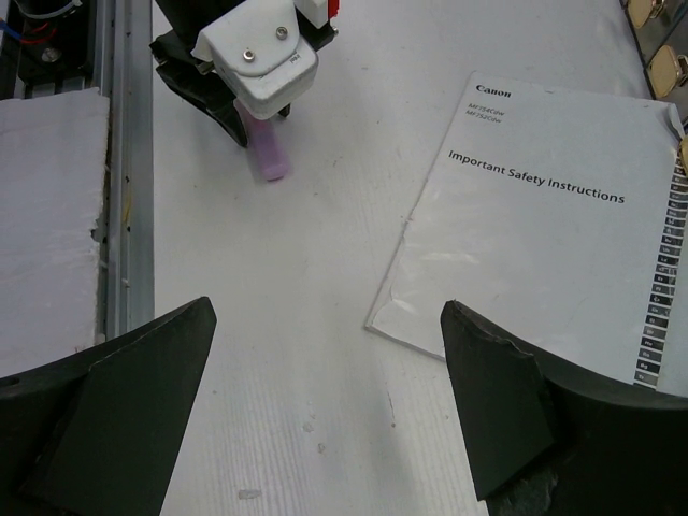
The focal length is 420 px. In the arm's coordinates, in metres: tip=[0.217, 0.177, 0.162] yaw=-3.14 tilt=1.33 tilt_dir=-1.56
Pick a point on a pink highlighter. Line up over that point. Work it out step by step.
Pink highlighter: pixel (271, 156)
Spot straight below the gripper: (341, 383)
Gap right in the image ≈ -0.060 m
Gap up in the image ≈ 0.178 m
Image right, in the arm's axes = (cos(yaw), sin(yaw)) = (cos(-3.14), sin(-3.14)) = (-1.000, -0.002)
Image up, in the arm's axes = (-sin(yaw), cos(yaw)) = (0.002, -1.000)
Move = gap right × image right + gap up × image up = -0.060 × (-1.000, -0.002) + 0.178 × (0.002, -1.000) = (0.060, -0.178) m
Target = tip + move = (0.217, 0.177) + (0.060, -0.178) = (0.277, -0.001) m
Length of the move = √(0.060² + (-0.178)²) = 0.188 m
Lined up to begin with (within 0.02 m)? 0.188 ≥ 0.02, so no
